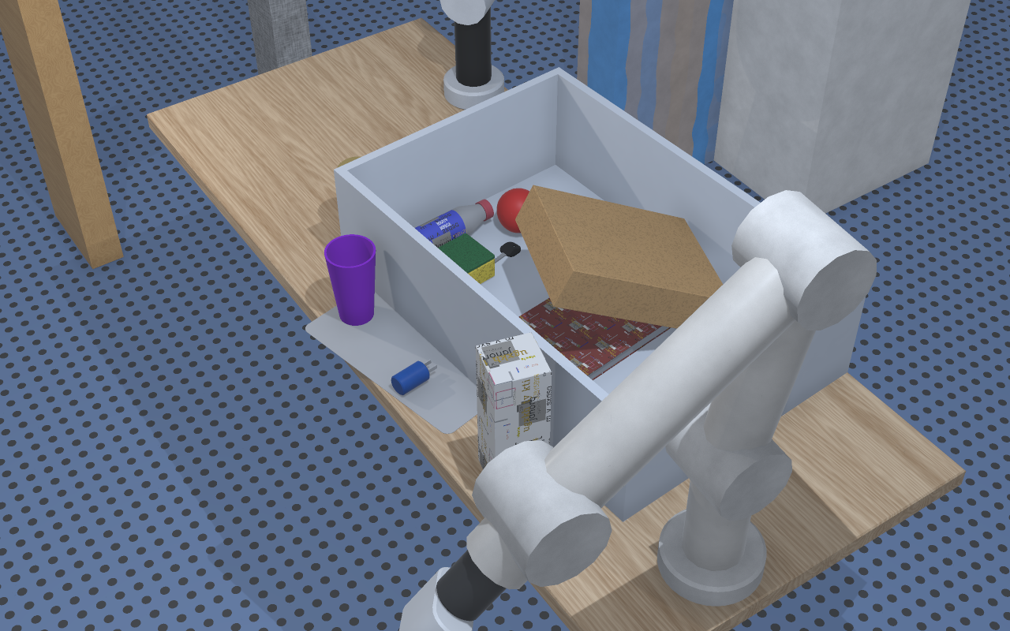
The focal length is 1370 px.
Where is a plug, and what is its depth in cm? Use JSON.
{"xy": [412, 377], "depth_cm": 178.3}
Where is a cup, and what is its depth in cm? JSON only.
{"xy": [353, 277], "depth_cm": 181.7}
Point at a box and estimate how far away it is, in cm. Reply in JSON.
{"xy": [615, 258], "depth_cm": 176.1}
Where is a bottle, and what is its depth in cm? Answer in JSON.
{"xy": [456, 222], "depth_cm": 198.6}
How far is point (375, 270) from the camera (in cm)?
185.4
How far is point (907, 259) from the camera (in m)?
3.298
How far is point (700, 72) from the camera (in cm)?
333.8
